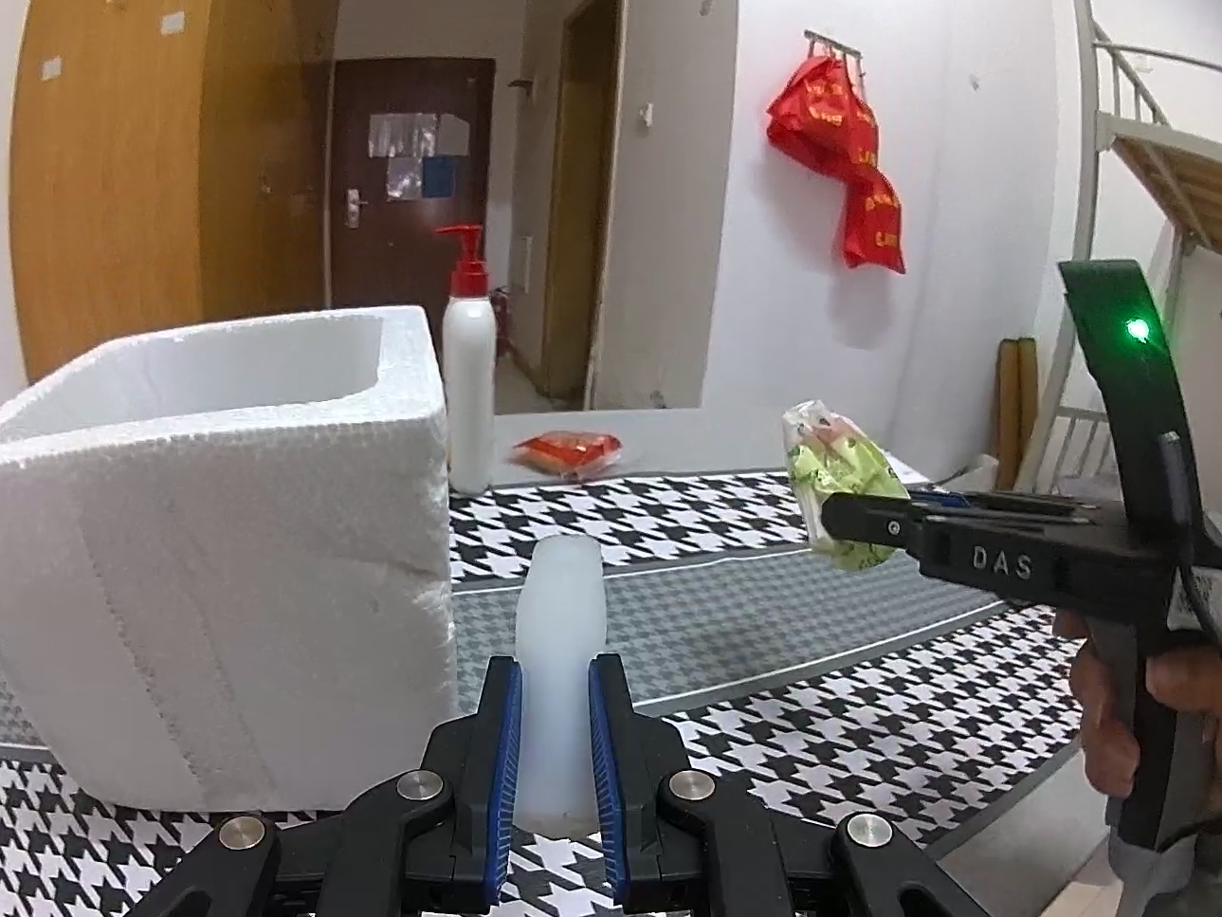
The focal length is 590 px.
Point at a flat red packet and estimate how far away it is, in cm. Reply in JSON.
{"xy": [568, 450], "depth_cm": 48.0}
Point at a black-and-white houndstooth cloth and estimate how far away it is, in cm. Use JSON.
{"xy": [814, 743], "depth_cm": 24.9}
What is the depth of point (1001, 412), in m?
1.753
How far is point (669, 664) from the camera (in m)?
0.298
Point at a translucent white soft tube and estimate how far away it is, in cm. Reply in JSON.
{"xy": [560, 676], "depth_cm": 13.0}
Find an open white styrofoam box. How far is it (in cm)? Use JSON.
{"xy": [198, 563], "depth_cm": 13.9}
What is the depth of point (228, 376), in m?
0.258
